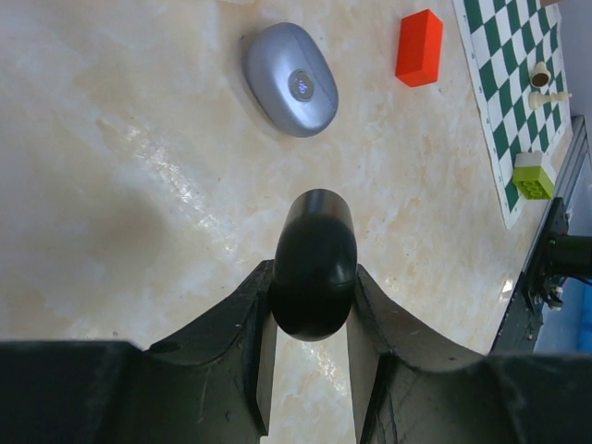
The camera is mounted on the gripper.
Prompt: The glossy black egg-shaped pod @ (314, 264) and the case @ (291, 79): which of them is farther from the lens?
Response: the case

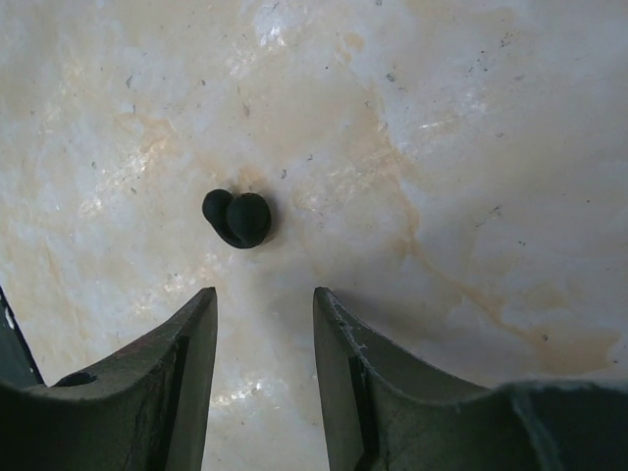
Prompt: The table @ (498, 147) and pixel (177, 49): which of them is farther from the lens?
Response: pixel (177, 49)

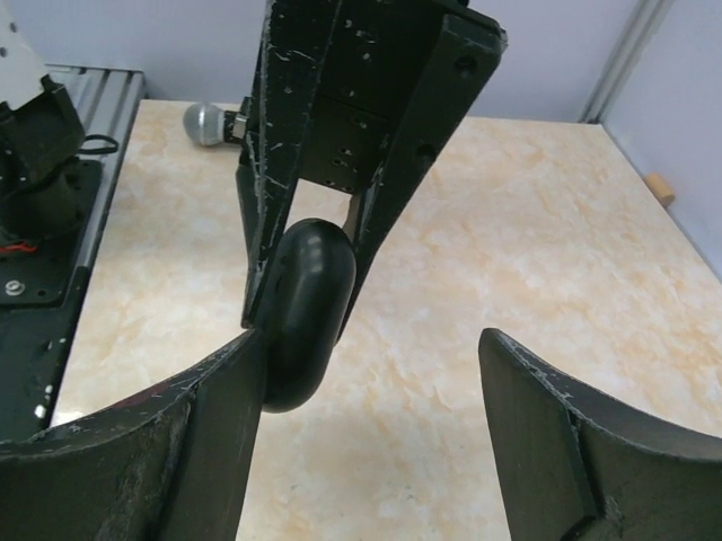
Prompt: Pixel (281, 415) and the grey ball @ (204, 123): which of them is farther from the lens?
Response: the grey ball @ (204, 123)

